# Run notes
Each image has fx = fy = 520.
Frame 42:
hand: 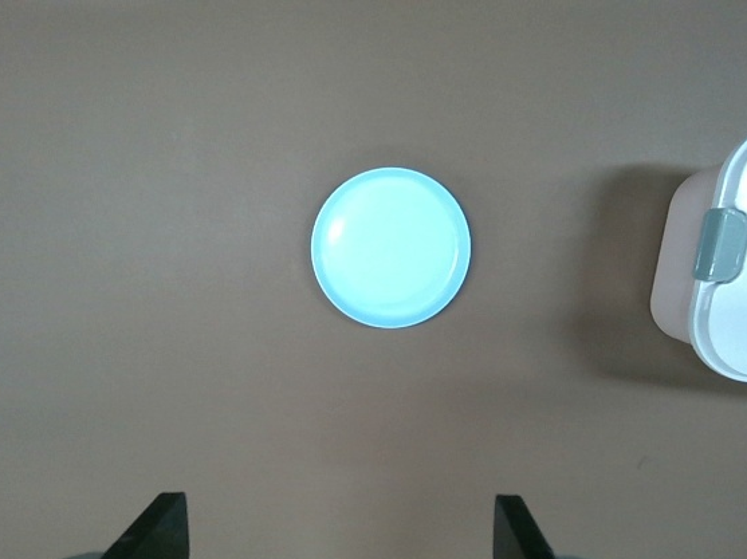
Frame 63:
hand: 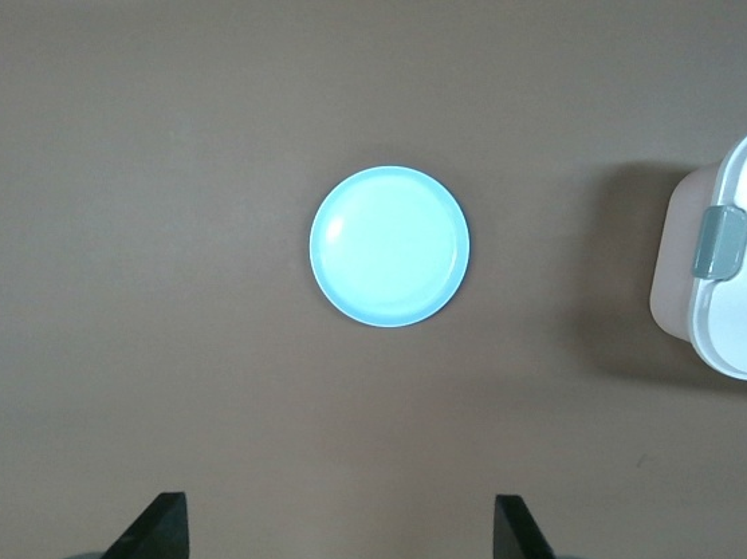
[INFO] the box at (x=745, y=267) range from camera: 46 cm
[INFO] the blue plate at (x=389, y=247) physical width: 19 cm
